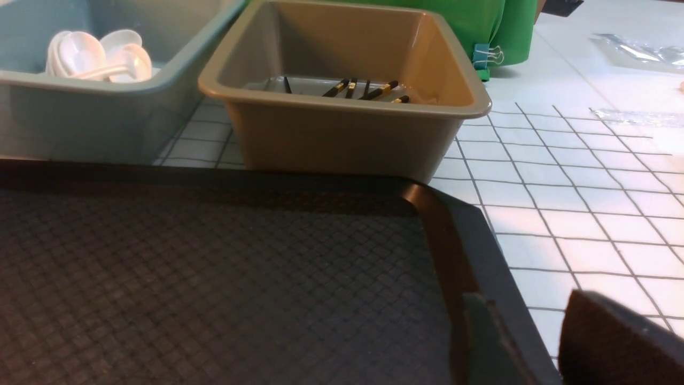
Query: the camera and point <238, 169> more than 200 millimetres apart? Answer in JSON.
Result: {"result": true}
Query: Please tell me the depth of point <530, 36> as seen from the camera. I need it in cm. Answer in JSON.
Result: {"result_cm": 65.8}
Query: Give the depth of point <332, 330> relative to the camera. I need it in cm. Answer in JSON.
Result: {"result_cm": 29.0}
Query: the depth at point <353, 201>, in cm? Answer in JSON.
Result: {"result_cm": 40.0}
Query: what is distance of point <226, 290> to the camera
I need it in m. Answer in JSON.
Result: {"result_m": 0.310}
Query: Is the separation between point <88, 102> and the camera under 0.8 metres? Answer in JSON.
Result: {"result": true}
